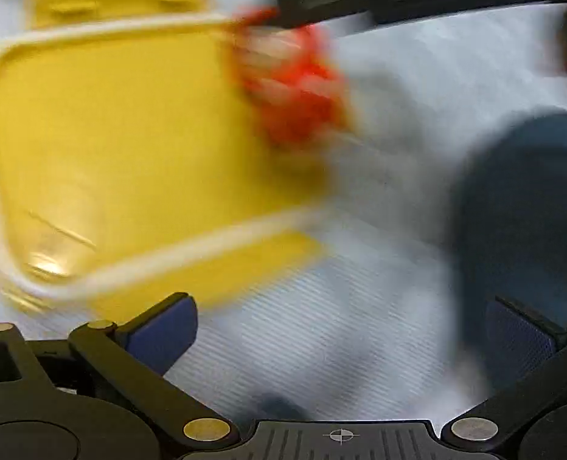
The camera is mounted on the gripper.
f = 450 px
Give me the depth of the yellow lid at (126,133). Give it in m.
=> Maybe 0.209 meters.
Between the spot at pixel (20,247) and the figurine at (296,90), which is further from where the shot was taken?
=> Farther: the figurine at (296,90)
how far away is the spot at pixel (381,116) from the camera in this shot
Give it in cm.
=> Its depth is about 29.7 centimeters.
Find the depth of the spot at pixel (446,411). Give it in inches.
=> The depth is 9.8 inches.
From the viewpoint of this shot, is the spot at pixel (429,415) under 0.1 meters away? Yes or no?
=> No.
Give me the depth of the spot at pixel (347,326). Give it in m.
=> Close to 0.239 meters.
